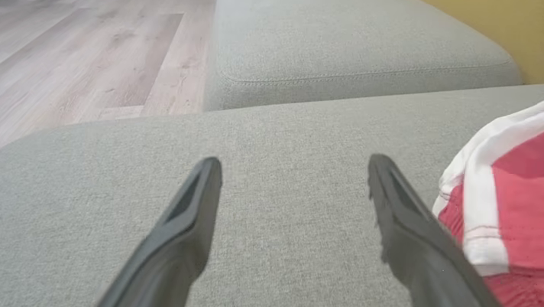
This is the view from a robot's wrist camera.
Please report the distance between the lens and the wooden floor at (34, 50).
1780 millimeters
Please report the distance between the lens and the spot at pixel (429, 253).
70 millimeters
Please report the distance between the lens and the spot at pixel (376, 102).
426 millimeters
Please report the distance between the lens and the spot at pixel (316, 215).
266 millimeters
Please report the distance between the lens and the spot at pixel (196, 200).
89 millimeters
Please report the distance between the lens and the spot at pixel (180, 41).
1823 millimeters
